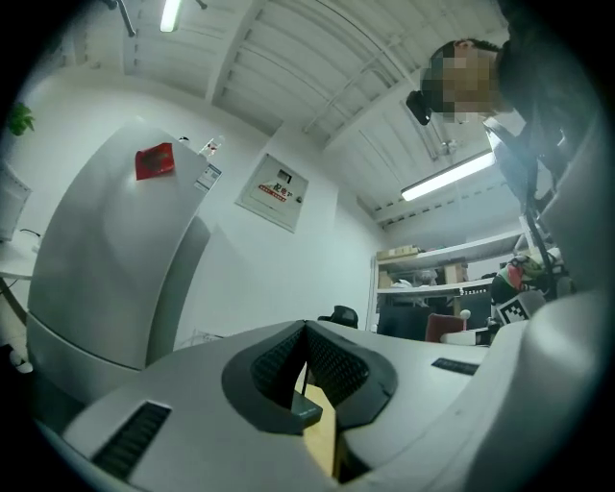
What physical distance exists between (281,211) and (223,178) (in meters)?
0.567

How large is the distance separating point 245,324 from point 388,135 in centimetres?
217.6

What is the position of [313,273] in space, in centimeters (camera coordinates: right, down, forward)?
(5.2, 19.6, 111.1)

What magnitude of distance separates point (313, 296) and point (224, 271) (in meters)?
0.650

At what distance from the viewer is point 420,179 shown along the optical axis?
5.331 feet

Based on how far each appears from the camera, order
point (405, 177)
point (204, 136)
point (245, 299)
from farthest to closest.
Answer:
point (405, 177), point (204, 136), point (245, 299)

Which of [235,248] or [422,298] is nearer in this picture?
[235,248]

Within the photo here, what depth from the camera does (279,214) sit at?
3.370ft

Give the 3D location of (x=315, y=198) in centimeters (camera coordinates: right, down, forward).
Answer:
(7.9, -45.4, 128.8)

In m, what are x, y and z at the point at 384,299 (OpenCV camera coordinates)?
(1.207, 0.798, 2.035)

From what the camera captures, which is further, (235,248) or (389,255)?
(389,255)

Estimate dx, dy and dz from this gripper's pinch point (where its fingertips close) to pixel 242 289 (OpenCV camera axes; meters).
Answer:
(-0.377, 0.187, 0.671)

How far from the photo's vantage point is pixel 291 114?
126.9cm

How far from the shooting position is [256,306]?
2.649 ft

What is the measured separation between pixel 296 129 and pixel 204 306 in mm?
1827

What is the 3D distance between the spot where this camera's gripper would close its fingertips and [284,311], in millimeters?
890

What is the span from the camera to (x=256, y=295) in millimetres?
821

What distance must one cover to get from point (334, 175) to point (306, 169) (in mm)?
439

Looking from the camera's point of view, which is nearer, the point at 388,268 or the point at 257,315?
the point at 257,315

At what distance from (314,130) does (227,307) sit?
191.3 cm

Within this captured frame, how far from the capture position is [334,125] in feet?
4.337

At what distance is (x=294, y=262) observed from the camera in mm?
1025

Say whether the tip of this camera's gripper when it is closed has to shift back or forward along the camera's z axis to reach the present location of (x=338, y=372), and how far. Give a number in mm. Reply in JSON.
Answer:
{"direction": "back", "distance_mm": 45}

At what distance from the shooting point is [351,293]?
165.0 cm

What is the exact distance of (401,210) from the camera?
6.786 ft

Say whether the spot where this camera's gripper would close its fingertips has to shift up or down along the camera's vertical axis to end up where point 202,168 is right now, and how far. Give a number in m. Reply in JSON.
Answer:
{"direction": "up", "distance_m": 0.375}

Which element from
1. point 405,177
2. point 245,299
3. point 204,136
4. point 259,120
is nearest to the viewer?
point 245,299
